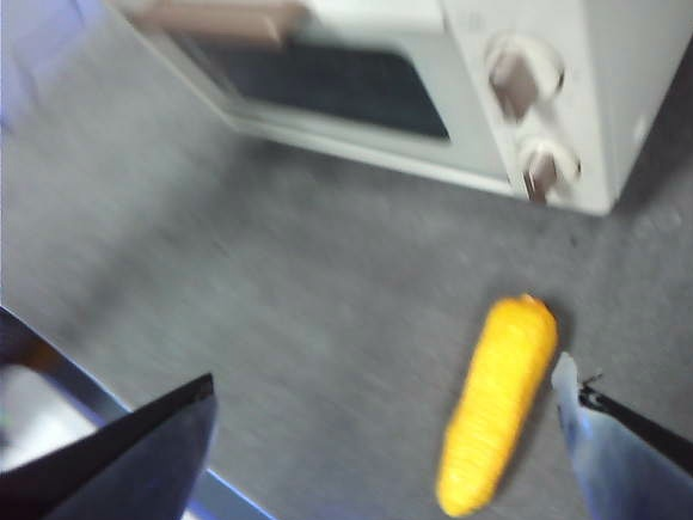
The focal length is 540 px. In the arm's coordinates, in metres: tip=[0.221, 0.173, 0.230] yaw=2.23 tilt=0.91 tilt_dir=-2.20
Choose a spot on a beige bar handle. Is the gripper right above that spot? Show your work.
Beige bar handle: at (267, 24)
Going straight down, the gripper lands at: (516, 496)
Offset right in the image ≈ -0.076 m
Offset up in the image ≈ 0.203 m
Image right, in the arm's axes = (cos(yaw), sin(yaw)) = (cos(2.23), sin(2.23)) = (-0.612, 0.790)
Image up, in the arm's axes = (-sin(yaw), cos(yaw)) = (-0.790, -0.612)
Move = offset right * image right + offset up * image up = -0.076 * (-0.612, 0.790) + 0.203 * (-0.790, -0.612) = (-0.114, -0.184) m
New position = tip + move = (0.221, 0.173) + (-0.114, -0.184) = (0.107, -0.011) m
Distance to move = sqrt((-0.114)^2 + (-0.184)^2) = 0.216 m
Lined up (within 0.02 m)? 0.216 >= 0.02, so no
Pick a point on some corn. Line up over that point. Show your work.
Corn: at (519, 337)
Going straight down, the gripper lands at: (516, 496)
Offset right in the image ≈ 0.015 m
Offset up in the image ≈ 0.087 m
Image right, in the arm's axes = (cos(yaw), sin(yaw)) = (cos(2.23), sin(2.23)) = (-0.612, 0.790)
Image up, in the arm's axes = (-sin(yaw), cos(yaw)) = (-0.790, -0.612)
Move = offset right * image right + offset up * image up = 0.015 * (-0.612, 0.790) + 0.087 * (-0.790, -0.612) = (-0.078, -0.041) m
New position = tip + move = (0.221, 0.173) + (-0.078, -0.041) = (0.143, 0.132) m
Distance to move = sqrt((-0.078)^2 + (-0.041)^2) = 0.088 m
Lined up before the move (within 0.02 m)? 0.088 >= 0.02, so no
